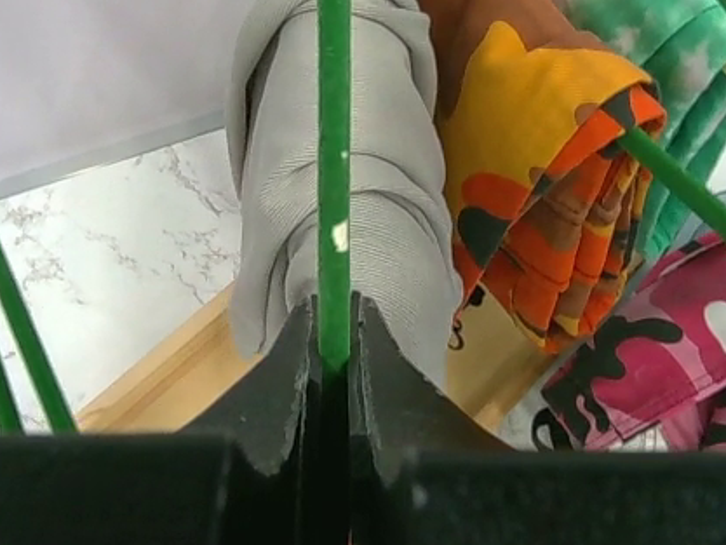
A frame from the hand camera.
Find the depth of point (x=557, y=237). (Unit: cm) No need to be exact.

34 centimeters.

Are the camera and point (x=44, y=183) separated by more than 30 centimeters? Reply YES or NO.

YES.

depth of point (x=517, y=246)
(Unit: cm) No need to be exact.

37 centimeters.

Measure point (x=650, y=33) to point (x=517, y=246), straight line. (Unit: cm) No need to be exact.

12 centimeters.

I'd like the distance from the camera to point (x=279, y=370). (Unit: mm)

101 millimeters.

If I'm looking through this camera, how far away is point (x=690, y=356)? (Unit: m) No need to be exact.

0.43 meters.

